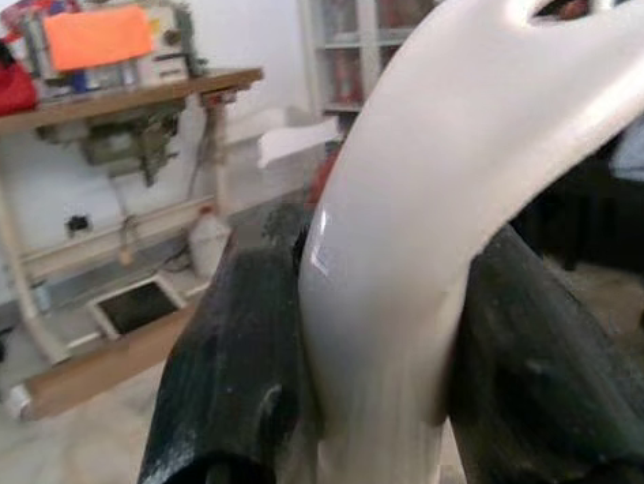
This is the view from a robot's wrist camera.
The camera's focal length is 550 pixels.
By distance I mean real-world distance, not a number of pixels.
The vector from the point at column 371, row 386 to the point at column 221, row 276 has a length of 23mm.
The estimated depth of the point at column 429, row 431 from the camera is 76mm.
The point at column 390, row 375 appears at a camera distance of 67mm.
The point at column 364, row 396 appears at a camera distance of 69mm.
